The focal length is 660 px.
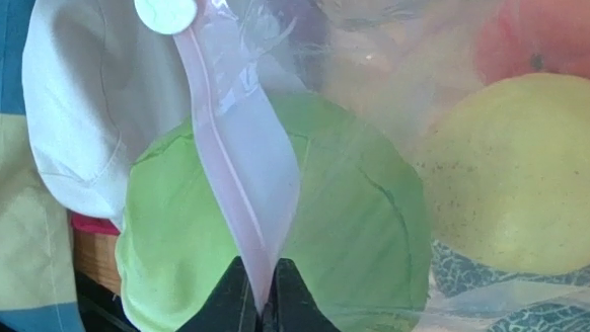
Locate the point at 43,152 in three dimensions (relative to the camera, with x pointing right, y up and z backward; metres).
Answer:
(-0.176, 0.009, -0.447)

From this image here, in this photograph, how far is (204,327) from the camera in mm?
98

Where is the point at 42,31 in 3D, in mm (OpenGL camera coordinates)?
(-156, 83, -397)

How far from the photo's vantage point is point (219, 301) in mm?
111

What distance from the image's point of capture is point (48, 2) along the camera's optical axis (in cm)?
40.0

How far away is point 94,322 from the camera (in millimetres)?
651

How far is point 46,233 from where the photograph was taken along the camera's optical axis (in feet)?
1.970

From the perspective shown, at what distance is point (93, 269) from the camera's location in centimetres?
65.8

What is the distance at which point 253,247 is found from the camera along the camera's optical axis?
129mm

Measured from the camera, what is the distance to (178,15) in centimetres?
15.8

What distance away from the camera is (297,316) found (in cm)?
10.3
